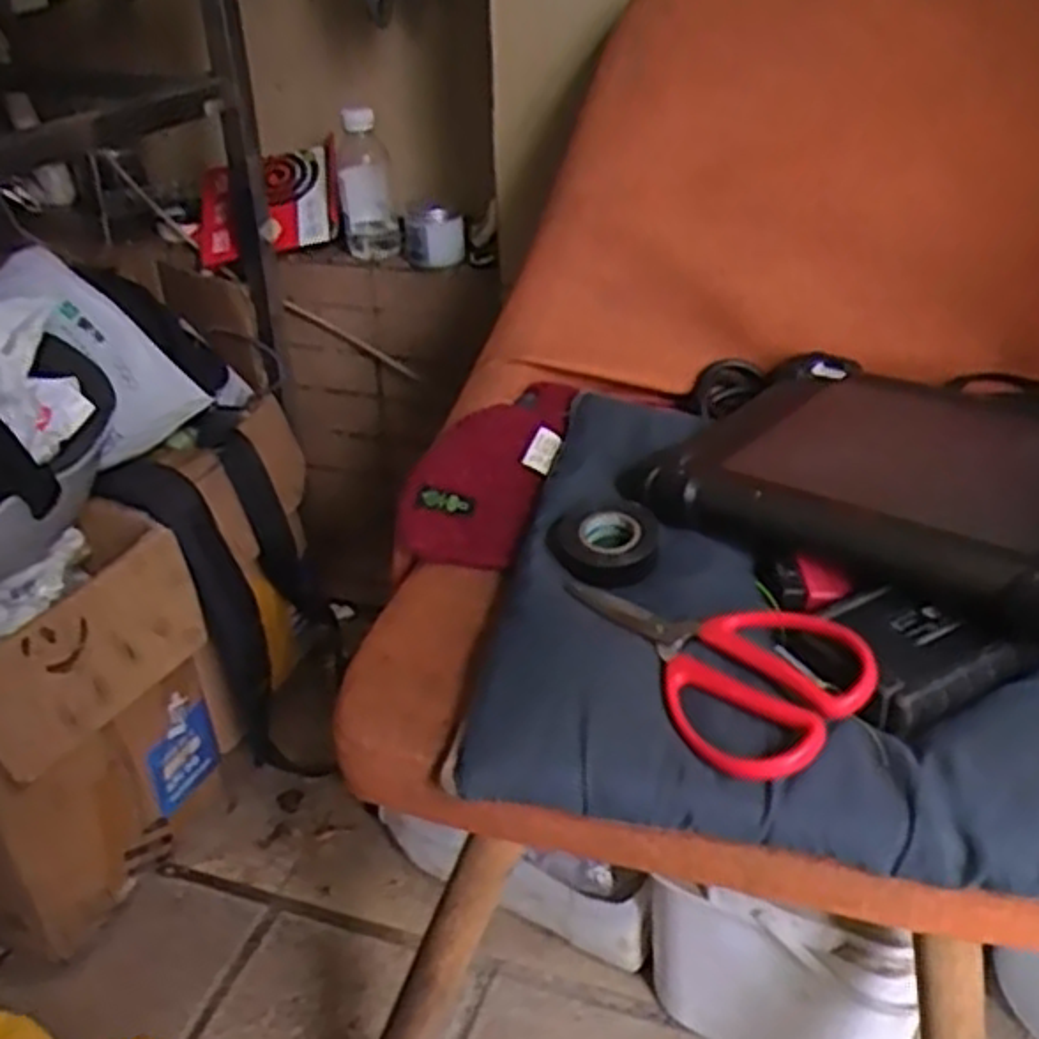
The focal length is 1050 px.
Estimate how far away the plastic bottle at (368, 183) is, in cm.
107.5
